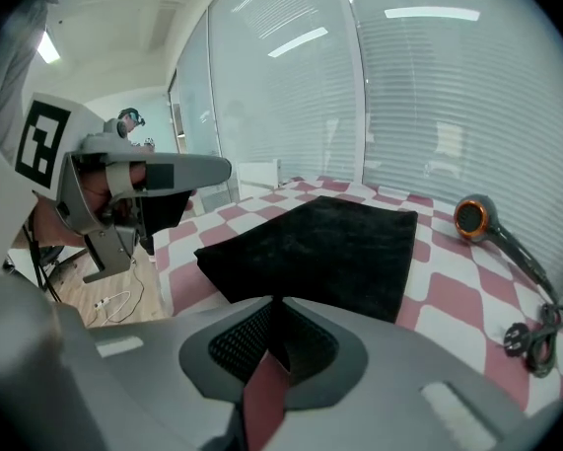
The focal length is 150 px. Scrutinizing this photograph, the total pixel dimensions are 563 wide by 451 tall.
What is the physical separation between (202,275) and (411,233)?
0.331 meters

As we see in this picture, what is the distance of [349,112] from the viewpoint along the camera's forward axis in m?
0.414

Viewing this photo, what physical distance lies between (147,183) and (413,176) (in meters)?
0.597

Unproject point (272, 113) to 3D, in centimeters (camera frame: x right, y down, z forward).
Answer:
(-4.4, -54.7, 63.4)

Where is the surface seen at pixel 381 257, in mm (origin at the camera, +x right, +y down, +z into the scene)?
(132, 42, 175)

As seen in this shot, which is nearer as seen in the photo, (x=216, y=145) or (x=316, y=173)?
(x=316, y=173)

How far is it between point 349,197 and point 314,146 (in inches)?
11.95

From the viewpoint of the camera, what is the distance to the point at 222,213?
37.4 cm

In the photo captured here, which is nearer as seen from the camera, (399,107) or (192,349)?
(192,349)

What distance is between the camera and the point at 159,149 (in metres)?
2.085

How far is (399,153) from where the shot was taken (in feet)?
1.212

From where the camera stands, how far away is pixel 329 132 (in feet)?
1.636

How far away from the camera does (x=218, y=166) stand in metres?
0.121

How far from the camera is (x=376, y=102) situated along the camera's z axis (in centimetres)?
34.4

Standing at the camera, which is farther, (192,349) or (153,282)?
(153,282)

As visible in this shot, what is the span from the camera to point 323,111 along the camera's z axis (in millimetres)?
472

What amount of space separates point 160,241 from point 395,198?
0.613 m
